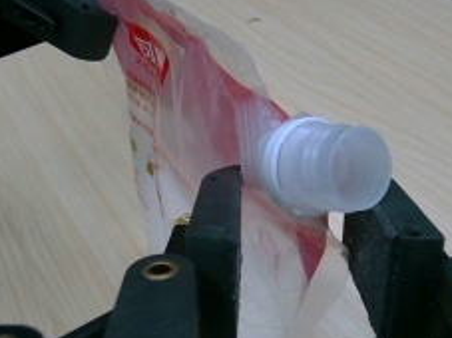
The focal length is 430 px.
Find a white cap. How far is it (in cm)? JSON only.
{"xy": [325, 160], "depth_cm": 7.6}
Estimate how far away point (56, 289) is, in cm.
27.8
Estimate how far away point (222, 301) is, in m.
0.074
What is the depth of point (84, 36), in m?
0.166
